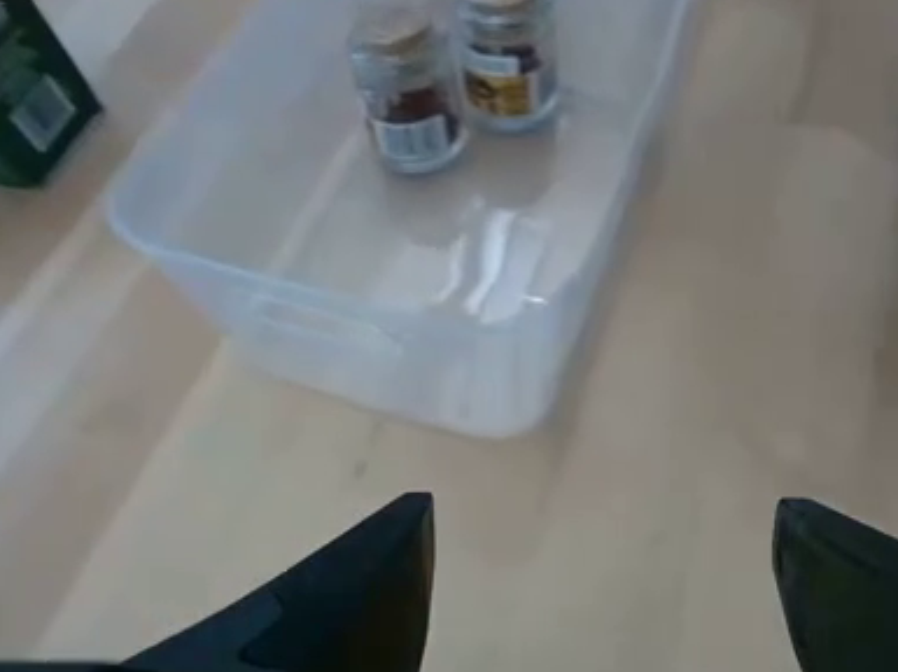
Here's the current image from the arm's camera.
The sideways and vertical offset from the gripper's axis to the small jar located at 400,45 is 0.054 meters to the left and 0.084 meters up.
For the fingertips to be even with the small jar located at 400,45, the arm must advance 0.205 meters.
